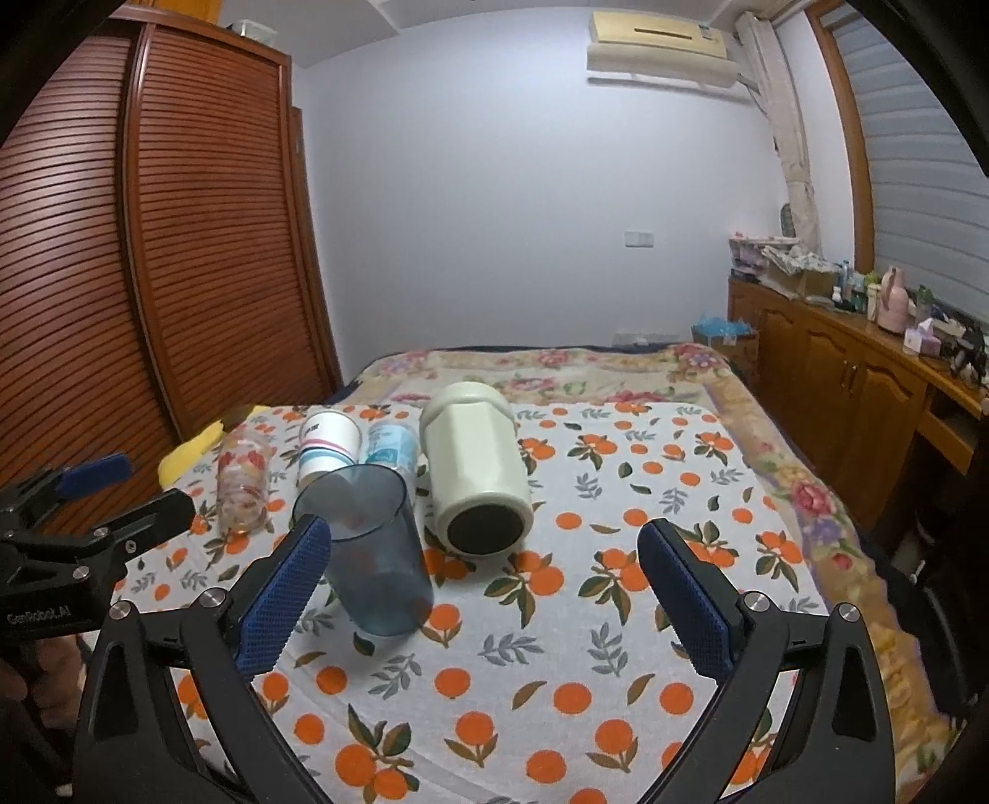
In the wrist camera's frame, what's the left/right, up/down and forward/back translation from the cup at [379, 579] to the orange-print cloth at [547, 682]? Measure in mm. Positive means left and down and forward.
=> -94, 66, -10
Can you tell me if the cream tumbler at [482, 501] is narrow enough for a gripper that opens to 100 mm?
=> Yes.
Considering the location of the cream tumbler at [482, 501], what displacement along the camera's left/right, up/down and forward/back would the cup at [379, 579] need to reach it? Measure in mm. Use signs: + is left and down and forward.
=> -56, -33, 55
